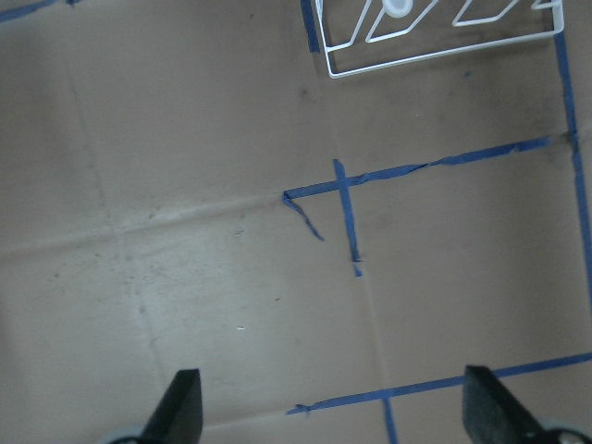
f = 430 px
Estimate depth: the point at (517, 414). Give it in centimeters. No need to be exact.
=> 11 centimeters.
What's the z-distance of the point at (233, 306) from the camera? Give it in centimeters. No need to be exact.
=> That's 47 centimeters.
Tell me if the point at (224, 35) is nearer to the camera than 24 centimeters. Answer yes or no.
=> No.
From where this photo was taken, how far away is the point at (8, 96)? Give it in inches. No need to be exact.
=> About 18 inches from the camera.
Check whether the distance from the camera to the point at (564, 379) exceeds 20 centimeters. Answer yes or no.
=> Yes.
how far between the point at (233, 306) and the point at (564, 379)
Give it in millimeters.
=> I get 373 millimeters.
